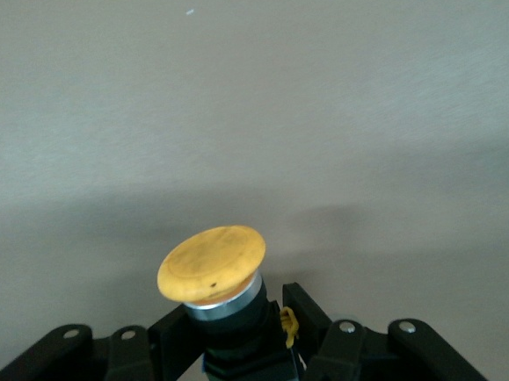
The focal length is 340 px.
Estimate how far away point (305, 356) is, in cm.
9.2
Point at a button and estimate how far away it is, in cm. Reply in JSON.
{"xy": [222, 287], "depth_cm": 11.0}
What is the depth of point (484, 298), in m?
0.207
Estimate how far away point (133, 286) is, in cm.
21.9
